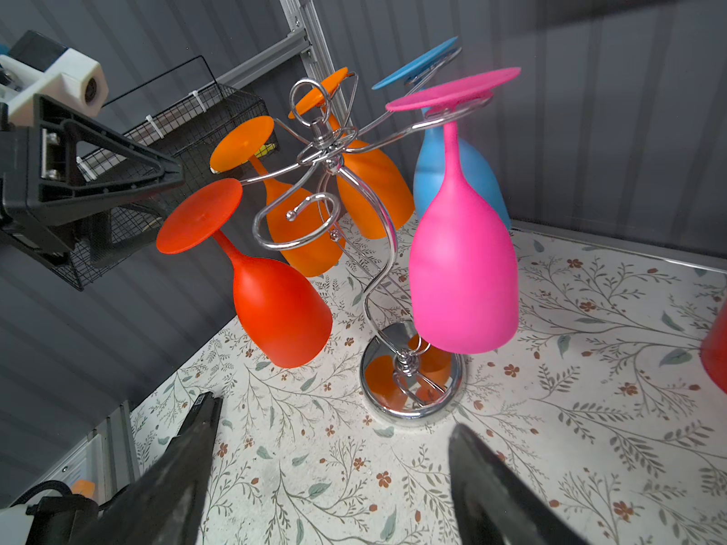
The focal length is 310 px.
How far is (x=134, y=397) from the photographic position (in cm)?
60.8

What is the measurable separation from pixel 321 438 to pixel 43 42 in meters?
0.46

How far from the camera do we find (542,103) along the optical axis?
1.523ft

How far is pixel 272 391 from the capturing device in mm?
499

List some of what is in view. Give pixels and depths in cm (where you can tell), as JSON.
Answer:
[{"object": "pink glass", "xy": [464, 264]}, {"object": "table", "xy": [570, 471], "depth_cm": 32.9}]

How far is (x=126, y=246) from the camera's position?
0.23 m

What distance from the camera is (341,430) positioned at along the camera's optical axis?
0.42 m

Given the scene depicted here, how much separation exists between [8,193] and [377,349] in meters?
0.41

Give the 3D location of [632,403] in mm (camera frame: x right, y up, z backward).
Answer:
(275, -126, -354)

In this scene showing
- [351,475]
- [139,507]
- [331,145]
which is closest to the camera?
[139,507]

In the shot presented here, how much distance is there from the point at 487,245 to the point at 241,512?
427 mm

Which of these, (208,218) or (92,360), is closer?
(208,218)

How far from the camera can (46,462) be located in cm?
52.8

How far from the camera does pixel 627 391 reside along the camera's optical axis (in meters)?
0.36

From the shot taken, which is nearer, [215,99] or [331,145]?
[331,145]

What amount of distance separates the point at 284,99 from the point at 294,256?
451 millimetres

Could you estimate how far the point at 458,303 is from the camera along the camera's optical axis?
0.22 m

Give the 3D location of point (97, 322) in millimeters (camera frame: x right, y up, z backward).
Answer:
(-502, -88, -524)
